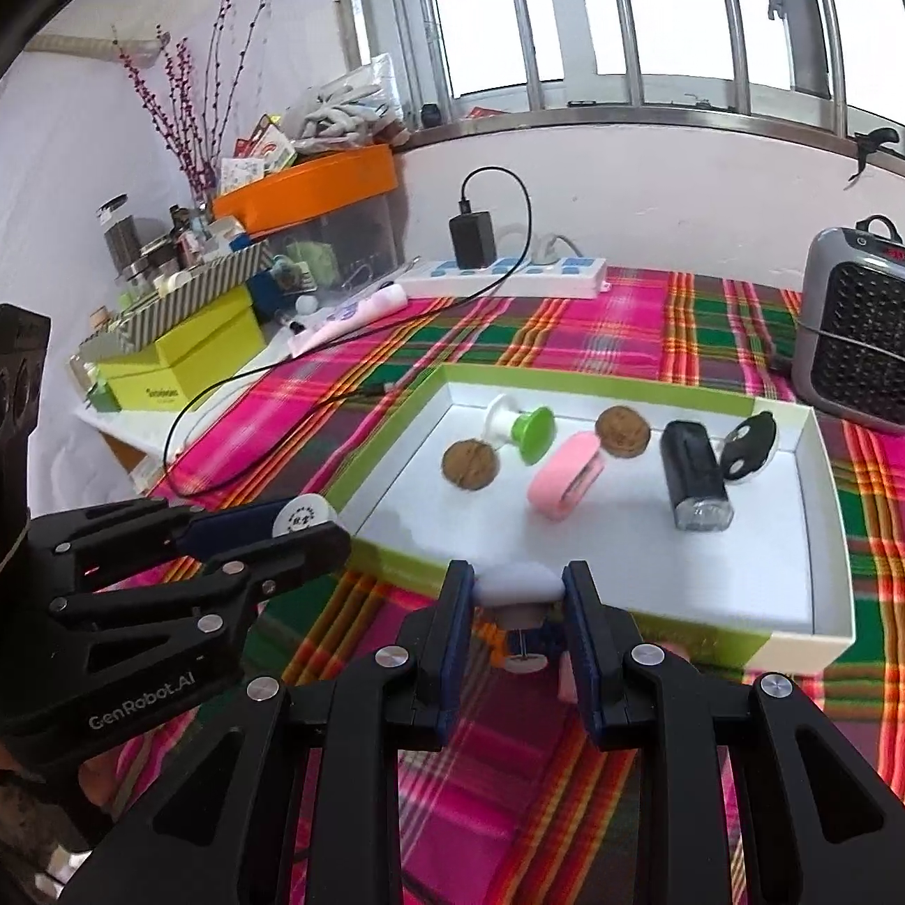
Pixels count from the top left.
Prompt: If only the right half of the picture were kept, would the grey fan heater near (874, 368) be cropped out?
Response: no

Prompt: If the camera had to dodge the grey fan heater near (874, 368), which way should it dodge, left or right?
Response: left

